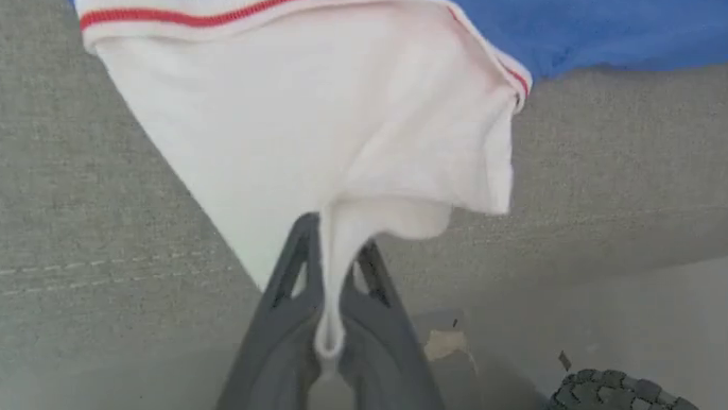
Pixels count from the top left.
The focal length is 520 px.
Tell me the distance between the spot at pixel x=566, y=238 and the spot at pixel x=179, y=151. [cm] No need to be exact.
17 centimetres

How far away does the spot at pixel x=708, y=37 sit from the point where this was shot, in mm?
248 millimetres

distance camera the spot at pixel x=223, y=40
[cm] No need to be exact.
16 centimetres

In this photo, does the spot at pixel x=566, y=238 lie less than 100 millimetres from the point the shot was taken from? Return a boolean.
False

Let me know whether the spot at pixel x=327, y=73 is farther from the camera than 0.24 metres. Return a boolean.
False

